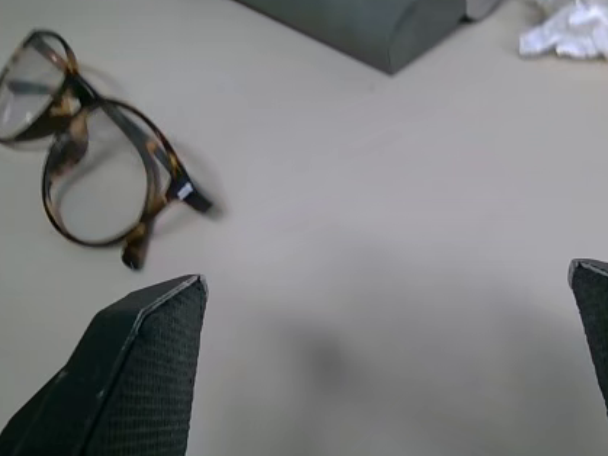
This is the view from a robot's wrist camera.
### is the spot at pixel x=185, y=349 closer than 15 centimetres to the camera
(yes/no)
yes

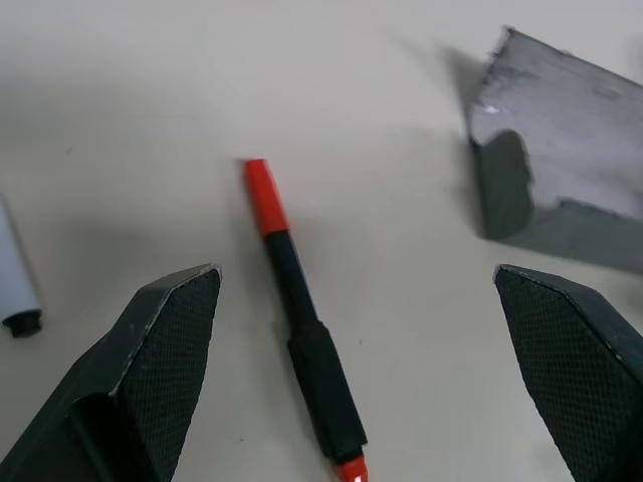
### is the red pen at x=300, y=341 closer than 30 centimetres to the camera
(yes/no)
yes

